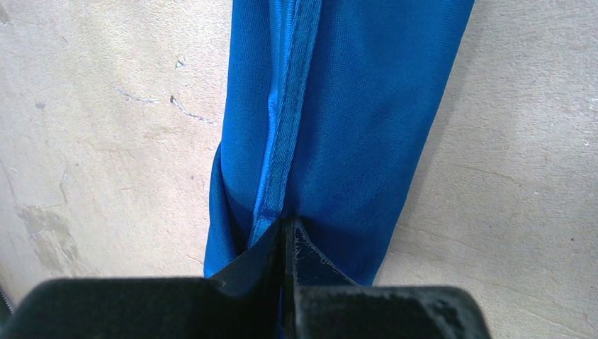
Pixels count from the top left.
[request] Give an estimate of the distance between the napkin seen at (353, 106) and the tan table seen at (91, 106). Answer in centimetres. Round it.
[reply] 17 cm
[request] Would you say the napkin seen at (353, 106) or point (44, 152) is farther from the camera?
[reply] point (44, 152)
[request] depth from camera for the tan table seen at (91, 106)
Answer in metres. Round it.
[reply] 0.19 m
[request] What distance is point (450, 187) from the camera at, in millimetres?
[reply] 119 mm
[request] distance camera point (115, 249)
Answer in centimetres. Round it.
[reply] 24 cm
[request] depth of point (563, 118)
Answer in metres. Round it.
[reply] 0.10 m
